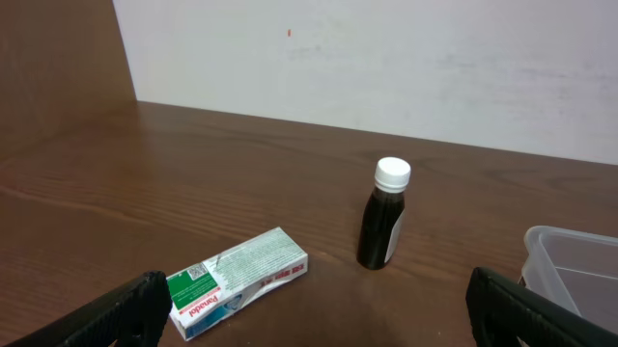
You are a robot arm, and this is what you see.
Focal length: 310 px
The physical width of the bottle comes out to 3.5 centimeters.
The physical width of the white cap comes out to 2.9 centimeters.
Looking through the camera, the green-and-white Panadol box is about 25.6 centimeters away.
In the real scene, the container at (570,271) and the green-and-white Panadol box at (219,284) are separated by 26.4 centimeters, point to point.
